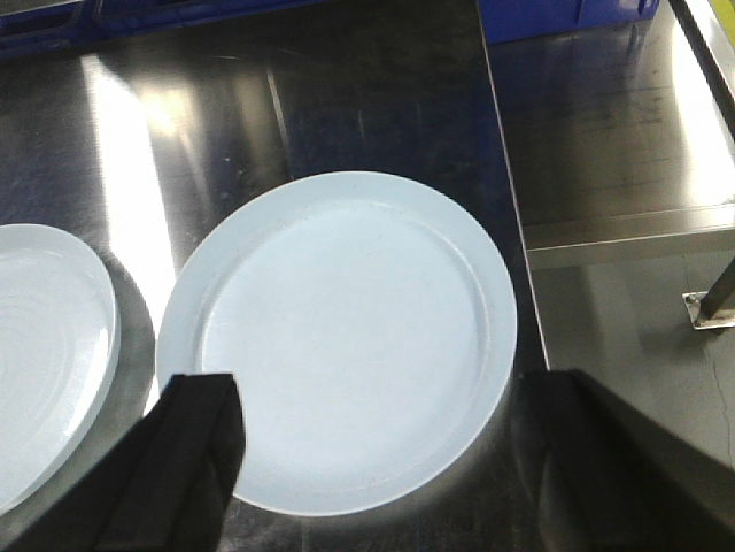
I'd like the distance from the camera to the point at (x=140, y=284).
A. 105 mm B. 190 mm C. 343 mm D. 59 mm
C
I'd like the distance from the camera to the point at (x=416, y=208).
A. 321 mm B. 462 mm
A
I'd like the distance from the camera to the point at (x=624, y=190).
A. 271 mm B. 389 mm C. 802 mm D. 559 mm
C
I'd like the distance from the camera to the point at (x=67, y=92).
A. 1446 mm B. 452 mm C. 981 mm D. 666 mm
B
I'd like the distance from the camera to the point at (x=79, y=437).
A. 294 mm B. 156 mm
A
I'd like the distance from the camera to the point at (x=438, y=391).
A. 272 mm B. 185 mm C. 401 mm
A
